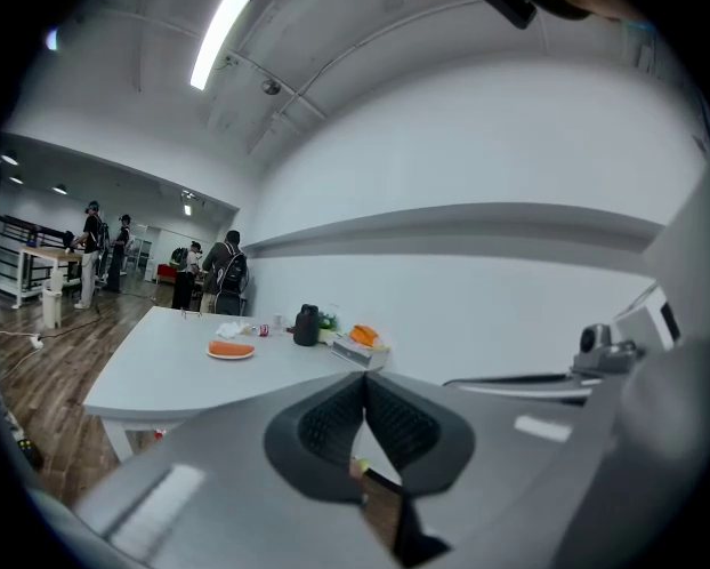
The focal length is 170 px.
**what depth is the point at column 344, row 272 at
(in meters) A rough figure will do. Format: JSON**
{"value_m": 1.10}

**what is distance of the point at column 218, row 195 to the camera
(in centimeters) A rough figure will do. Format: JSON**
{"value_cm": 209}

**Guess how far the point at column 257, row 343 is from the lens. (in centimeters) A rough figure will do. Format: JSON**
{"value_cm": 73}

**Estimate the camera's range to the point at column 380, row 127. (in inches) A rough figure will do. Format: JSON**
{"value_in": 37}

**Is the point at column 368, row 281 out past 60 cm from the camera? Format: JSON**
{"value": true}

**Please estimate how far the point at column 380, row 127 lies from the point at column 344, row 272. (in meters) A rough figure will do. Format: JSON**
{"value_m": 1.05}

